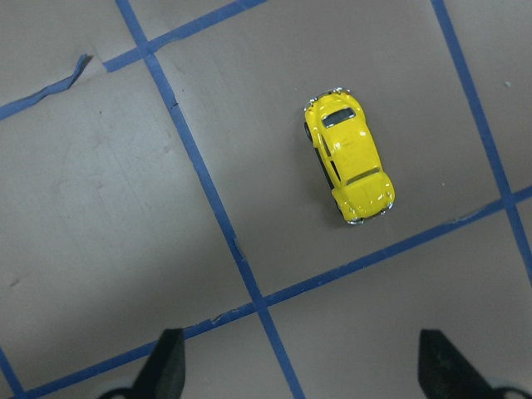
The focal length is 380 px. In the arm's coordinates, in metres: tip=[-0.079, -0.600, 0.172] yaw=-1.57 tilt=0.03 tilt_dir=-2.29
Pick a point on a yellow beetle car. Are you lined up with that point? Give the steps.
Yellow beetle car: at (337, 129)
Spot straight below the gripper: (277, 240)
Offset right in the image ≈ 0.046 m
Offset up in the image ≈ 0.094 m
Image right, in the arm's axes = (cos(yaw), sin(yaw)) = (cos(-1.57), sin(-1.57)) = (0.001, -1.000)
Image up, in the arm's axes = (-sin(yaw), cos(yaw)) = (1.000, 0.001)
Move = offset right × image right + offset up × image up = 0.046 × (0.001, -1.000) + 0.094 × (1.000, 0.001) = (0.094, -0.046) m
Target = tip + move = (-0.079, -0.600) + (0.094, -0.046) = (0.015, -0.646) m
Length of the move = √(0.094² + (-0.046)²) = 0.105 m
Lined up (within 0.02 m)? 0.105 ≥ 0.02, so no
